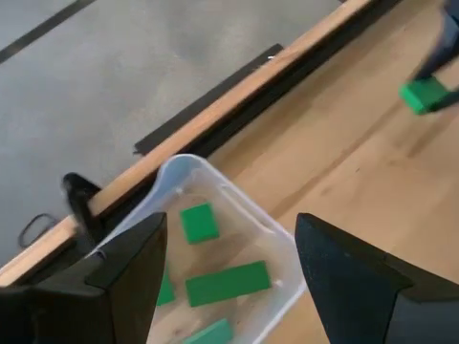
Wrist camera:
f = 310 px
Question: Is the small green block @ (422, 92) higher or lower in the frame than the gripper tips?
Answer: Higher.

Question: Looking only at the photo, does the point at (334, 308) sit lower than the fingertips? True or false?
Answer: True.

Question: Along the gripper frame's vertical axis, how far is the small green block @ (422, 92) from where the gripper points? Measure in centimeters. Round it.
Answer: Up 3 cm.

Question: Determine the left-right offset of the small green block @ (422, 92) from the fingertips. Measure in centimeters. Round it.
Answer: Right 20 cm.

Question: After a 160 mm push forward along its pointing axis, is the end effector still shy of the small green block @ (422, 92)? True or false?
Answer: True.

